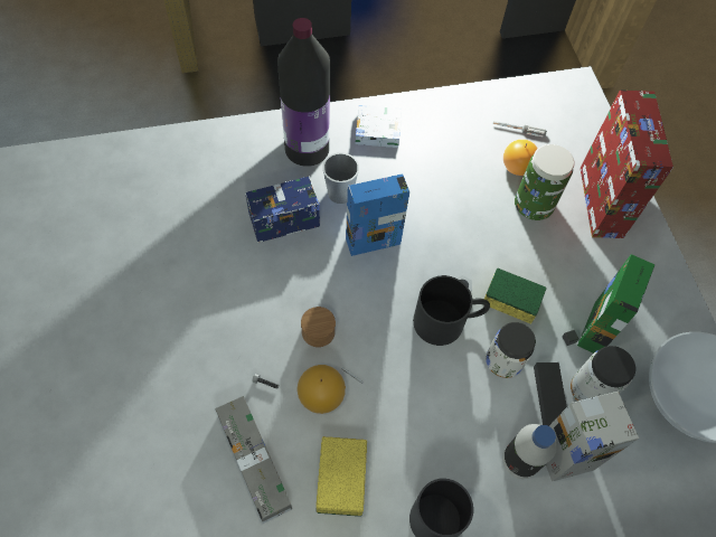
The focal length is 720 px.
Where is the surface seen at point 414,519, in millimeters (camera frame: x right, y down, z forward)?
(80, 357, 1019)

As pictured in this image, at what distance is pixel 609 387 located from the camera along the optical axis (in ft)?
3.54

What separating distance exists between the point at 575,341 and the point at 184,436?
26.10 inches

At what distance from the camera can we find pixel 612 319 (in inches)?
43.56

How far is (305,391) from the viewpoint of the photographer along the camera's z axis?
109.9 cm

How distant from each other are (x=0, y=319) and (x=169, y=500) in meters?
0.44

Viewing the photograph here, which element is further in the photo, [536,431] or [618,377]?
[618,377]

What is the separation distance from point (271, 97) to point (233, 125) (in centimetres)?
128.6

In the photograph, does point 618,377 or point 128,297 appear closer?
point 618,377

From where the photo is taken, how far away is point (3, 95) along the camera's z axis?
261.5 cm

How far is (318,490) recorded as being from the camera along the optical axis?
1.05m

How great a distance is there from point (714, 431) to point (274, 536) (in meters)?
0.71

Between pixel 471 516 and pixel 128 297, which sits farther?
pixel 128 297

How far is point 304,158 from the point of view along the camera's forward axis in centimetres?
135.8

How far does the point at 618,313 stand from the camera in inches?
42.81

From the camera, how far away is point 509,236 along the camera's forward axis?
1320mm

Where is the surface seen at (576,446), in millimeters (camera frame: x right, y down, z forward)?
(301, 245, 988)

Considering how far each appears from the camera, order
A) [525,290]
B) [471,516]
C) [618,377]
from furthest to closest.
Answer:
[525,290]
[618,377]
[471,516]

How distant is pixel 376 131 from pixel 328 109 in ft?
0.47

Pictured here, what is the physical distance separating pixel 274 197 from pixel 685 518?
2.728 ft

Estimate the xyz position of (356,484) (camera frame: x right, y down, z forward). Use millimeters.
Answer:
(-3, 320, 1059)

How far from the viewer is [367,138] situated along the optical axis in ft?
4.56

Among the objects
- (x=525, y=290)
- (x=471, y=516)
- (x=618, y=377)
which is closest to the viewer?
(x=471, y=516)
